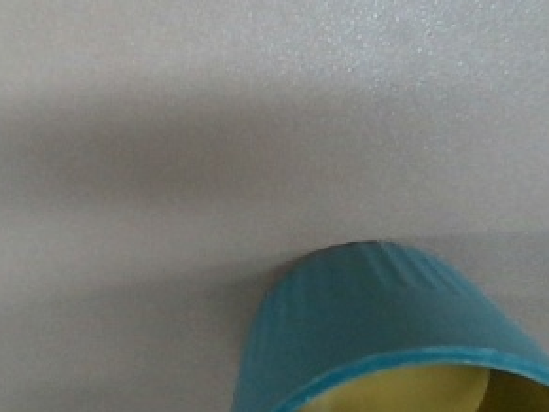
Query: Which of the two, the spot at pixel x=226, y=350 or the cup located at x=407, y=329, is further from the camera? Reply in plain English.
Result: The spot at pixel x=226, y=350 is further away.
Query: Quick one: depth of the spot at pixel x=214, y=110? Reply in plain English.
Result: The depth is 21.0 cm.
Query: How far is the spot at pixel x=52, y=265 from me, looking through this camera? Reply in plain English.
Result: The depth is 21.8 cm.
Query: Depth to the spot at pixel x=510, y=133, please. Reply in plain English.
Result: Estimated at 20.9 cm.
